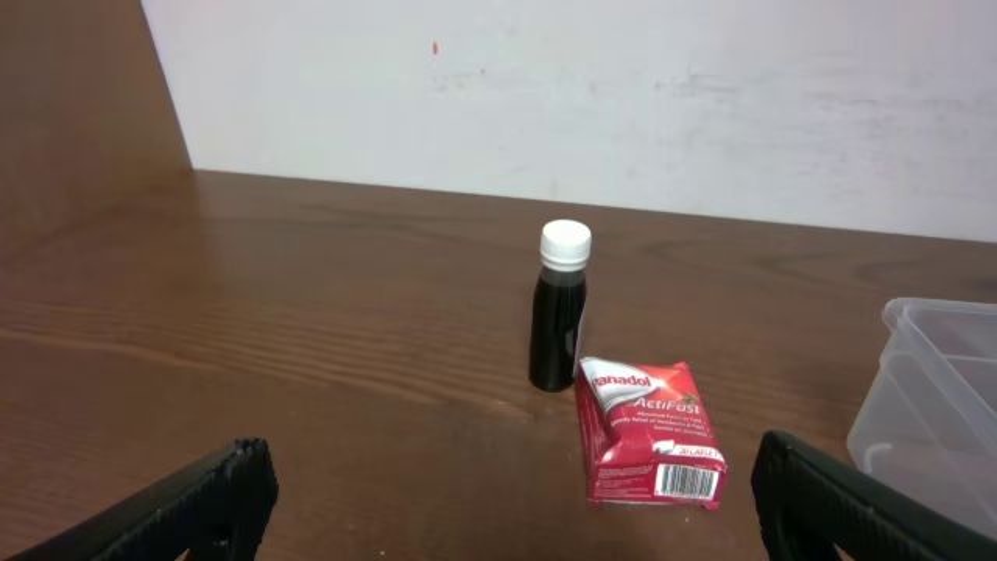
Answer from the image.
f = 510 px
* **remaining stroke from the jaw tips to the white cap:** 207 millimetres
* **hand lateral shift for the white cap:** right by 38 millimetres
